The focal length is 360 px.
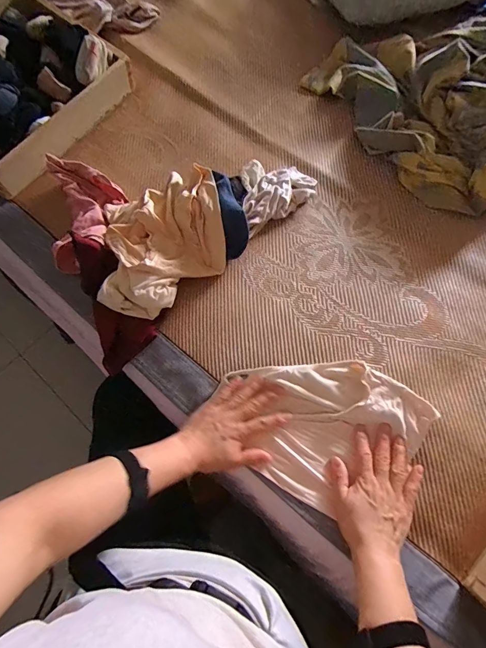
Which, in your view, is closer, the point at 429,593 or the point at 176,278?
the point at 429,593

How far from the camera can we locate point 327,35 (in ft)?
2.726

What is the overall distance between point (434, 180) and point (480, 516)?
0.537 meters

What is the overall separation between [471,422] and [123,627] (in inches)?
19.85

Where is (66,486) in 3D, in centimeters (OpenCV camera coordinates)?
(-17.6, 16.2, 36.0)

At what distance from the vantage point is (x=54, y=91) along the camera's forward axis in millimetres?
711

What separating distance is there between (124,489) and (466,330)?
1.799 ft

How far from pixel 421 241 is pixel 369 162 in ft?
0.648

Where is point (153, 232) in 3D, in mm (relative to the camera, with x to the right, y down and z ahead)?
(-148, -151, 603)

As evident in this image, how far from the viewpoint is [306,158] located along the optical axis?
0.730 metres

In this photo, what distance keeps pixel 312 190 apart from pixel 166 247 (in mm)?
285

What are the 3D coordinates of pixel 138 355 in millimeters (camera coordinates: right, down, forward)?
(-167, 50, 582)

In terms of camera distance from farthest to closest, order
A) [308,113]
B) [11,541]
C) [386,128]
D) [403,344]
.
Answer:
1. [308,113]
2. [386,128]
3. [403,344]
4. [11,541]

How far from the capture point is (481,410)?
1.733 feet

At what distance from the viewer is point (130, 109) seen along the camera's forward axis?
0.790 meters

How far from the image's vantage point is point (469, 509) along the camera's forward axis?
0.479 m

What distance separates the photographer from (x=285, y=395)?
53.7 centimetres

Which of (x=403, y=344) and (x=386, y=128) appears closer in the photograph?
(x=403, y=344)

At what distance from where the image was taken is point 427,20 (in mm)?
897

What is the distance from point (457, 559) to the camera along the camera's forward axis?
46.4 cm

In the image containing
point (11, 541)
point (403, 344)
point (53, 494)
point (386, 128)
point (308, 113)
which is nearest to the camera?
point (11, 541)

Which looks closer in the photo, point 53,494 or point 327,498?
point 53,494

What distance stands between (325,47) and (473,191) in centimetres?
48.6
